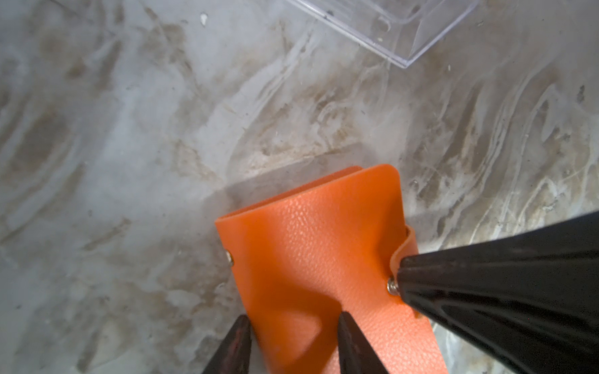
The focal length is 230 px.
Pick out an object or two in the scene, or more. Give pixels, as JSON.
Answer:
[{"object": "clear acrylic rack", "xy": [393, 19]}]

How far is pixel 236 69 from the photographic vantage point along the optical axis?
0.310 ft

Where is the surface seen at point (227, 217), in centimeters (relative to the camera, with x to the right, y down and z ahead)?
(-2.7, 1.1, 8.3)

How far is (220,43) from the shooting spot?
0.305 ft

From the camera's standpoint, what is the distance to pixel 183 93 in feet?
0.294

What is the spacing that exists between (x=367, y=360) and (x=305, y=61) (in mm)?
107

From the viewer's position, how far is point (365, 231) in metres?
0.092

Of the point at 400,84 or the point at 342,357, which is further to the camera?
the point at 400,84

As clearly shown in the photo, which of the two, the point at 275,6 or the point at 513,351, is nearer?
the point at 513,351

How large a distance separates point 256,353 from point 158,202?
0.074 m

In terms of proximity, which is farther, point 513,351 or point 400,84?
point 400,84

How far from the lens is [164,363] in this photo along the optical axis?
3.49 inches

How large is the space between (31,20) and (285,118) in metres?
0.091

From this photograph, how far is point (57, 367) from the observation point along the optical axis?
0.261 feet

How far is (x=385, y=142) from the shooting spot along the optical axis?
0.112 metres

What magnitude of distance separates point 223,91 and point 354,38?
0.206 feet

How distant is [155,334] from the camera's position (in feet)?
0.288

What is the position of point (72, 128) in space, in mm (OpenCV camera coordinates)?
(-82, -19, 81)
